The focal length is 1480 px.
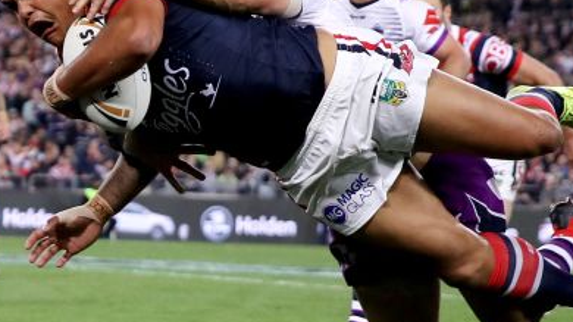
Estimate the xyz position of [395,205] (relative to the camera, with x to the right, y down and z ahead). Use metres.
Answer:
(0.40, 0.16, 5.44)

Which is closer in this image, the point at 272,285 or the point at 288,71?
the point at 288,71

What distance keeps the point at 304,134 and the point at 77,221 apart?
111 cm

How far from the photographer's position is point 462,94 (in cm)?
538

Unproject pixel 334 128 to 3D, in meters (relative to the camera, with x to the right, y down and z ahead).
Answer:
(0.17, -0.11, 5.24)

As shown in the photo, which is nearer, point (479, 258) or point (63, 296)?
point (479, 258)

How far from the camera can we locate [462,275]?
18.0 ft

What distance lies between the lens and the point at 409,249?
5.43 metres

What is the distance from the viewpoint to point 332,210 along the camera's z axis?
5.42 meters

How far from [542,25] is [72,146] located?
12.7 metres

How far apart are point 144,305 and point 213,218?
11803mm

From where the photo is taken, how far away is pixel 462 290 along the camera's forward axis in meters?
5.93

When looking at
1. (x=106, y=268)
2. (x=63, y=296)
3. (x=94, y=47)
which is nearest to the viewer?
(x=94, y=47)

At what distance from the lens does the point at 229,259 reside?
2065 cm

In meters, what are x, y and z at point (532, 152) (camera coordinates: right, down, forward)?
(0.90, -0.03, 5.42)

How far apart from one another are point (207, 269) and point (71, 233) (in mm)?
12604

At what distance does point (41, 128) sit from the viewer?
27.4 meters

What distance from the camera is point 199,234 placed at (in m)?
25.3

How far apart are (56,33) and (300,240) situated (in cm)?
2049

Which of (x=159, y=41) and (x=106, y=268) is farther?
(x=106, y=268)

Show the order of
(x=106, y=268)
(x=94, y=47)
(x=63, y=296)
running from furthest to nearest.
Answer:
(x=106, y=268) > (x=63, y=296) > (x=94, y=47)

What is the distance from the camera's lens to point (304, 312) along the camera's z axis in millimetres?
13105

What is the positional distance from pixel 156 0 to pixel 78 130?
22.9 meters
